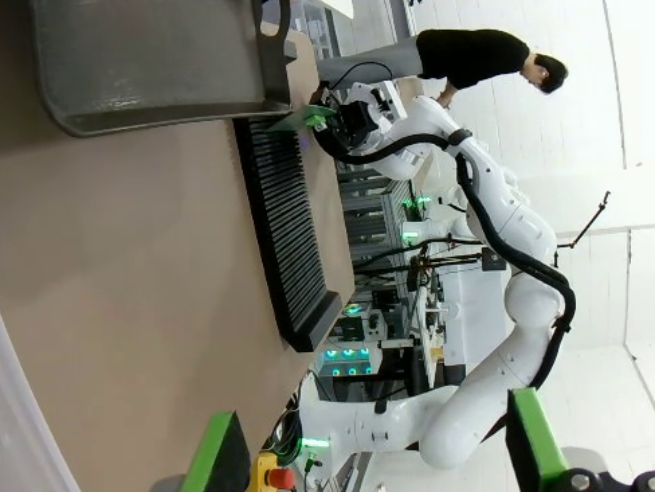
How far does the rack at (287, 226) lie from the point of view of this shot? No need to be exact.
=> Approximately 75 centimetres.
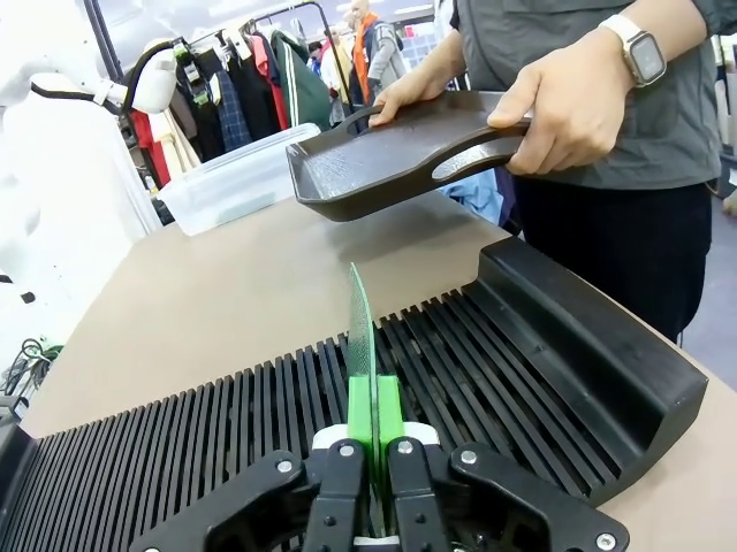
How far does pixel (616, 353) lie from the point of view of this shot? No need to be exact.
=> Approximately 16 centimetres.
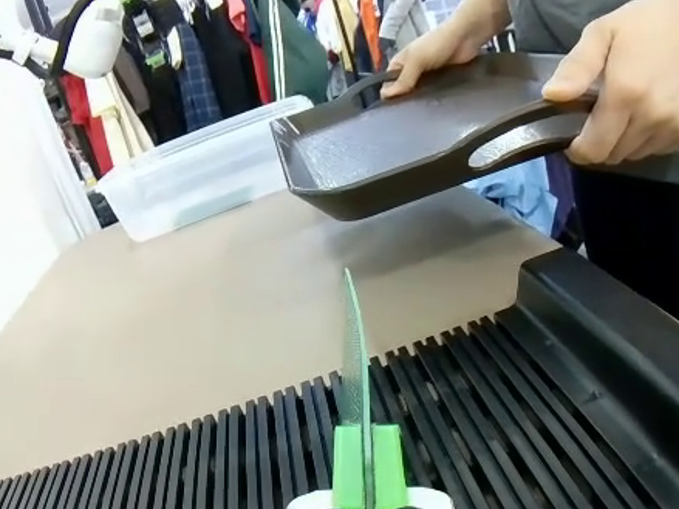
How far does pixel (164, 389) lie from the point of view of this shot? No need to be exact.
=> Approximately 37 centimetres.
